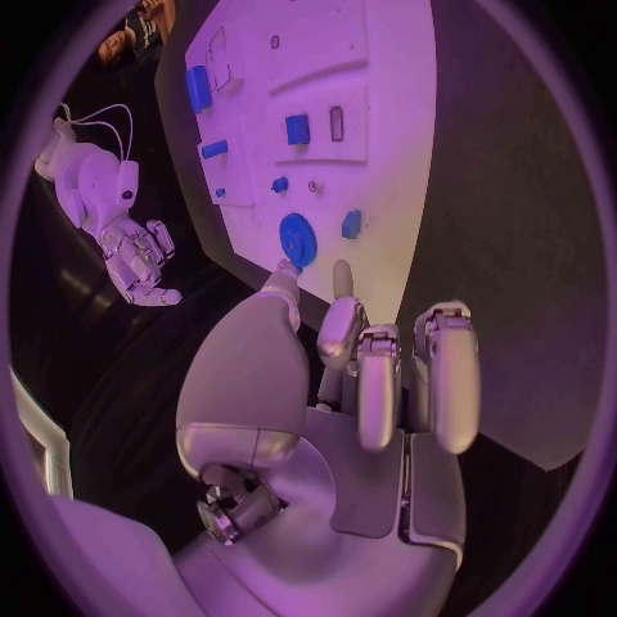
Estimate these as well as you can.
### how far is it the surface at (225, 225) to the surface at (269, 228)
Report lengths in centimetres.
around 16.4 centimeters

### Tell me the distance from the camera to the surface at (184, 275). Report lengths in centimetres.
around 92.1 centimeters

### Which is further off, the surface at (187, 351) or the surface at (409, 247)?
the surface at (187, 351)

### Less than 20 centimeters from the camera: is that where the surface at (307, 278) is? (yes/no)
no

